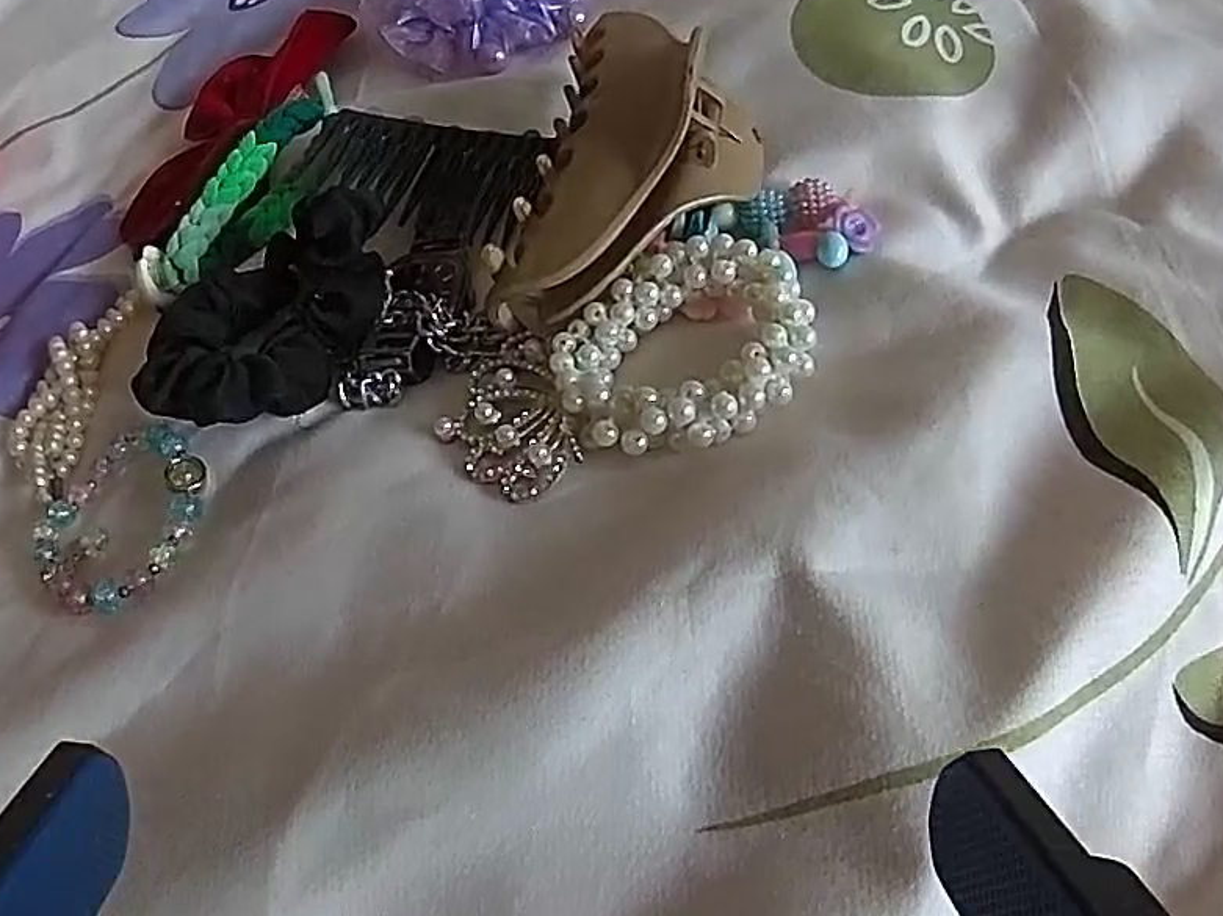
Input: Viewing this photo on a small screen that starts at the top and scrolls down, which of the dark red velvet bow at pixel (245, 90) or the black scrunchie at pixel (245, 343) comes into view first?
Output: the dark red velvet bow
Input: In OpenGL-style texture coordinates with v = 0 at the bottom of the image, which has the greater v, the black scrunchie at pixel (245, 343) or the dark red velvet bow at pixel (245, 90)?
Output: the dark red velvet bow
Input: To group a napkin with the black scrunchie at pixel (245, 343), which side of the photo, left or right, should it be placed on?
Output: left
